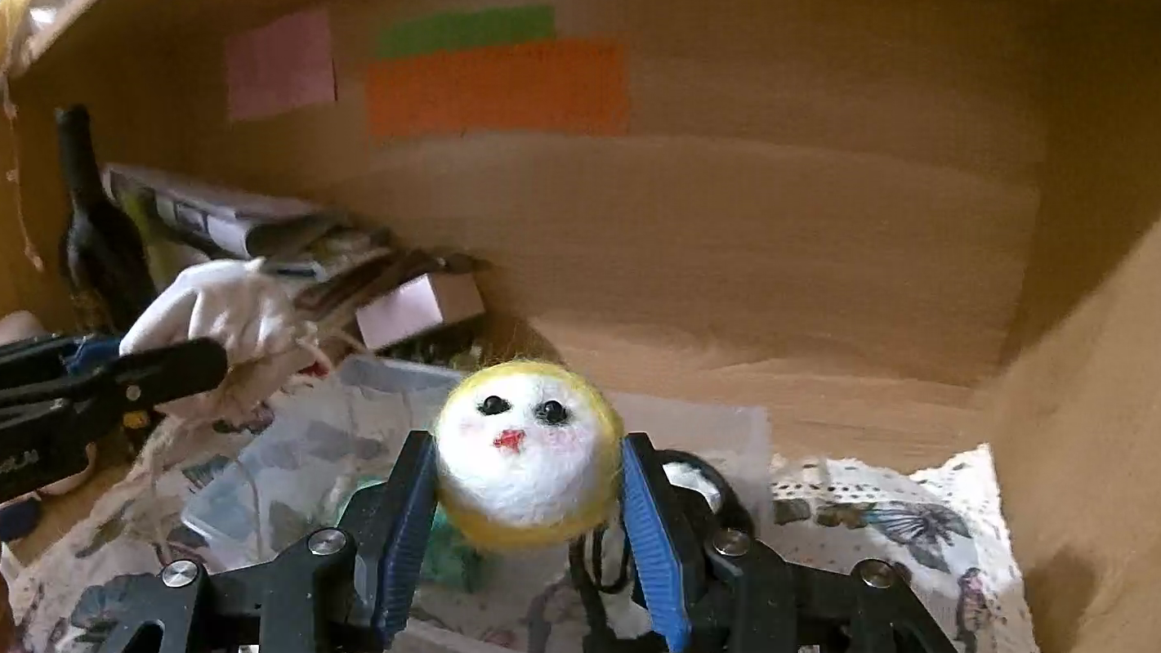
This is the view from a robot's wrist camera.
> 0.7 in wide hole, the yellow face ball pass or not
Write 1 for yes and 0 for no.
0
